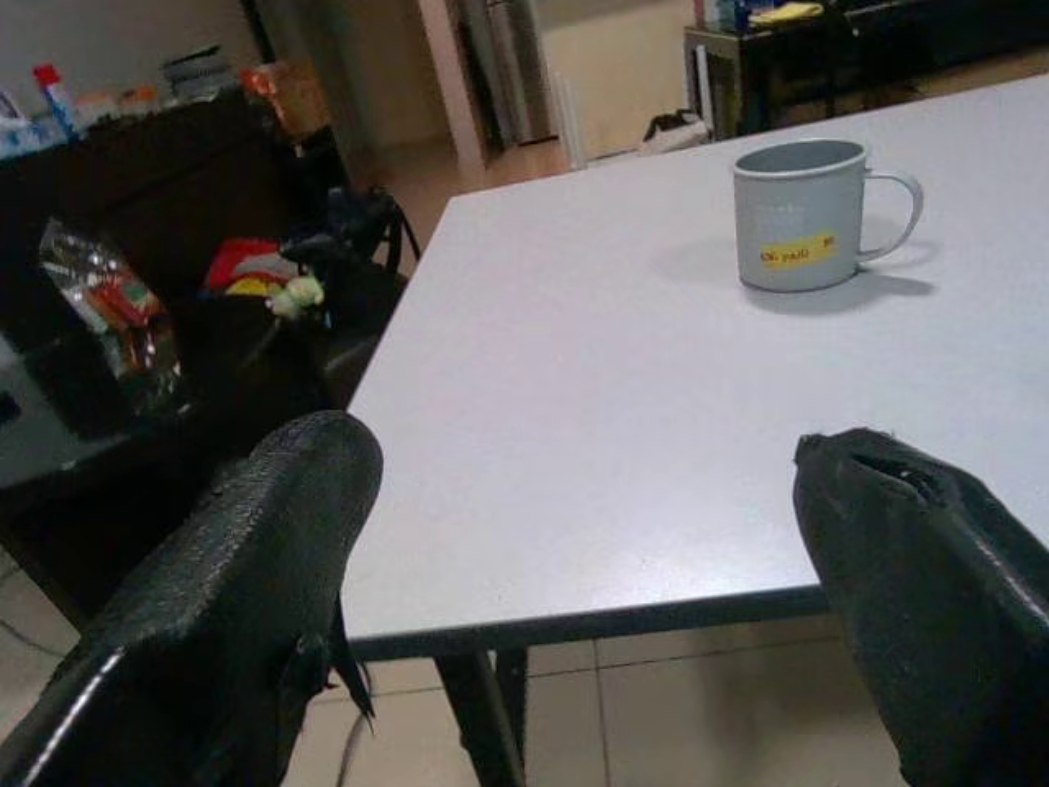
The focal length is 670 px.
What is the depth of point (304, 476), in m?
0.078
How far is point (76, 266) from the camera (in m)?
1.308
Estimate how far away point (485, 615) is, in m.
0.253
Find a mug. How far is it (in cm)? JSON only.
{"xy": [803, 213], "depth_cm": 39.4}
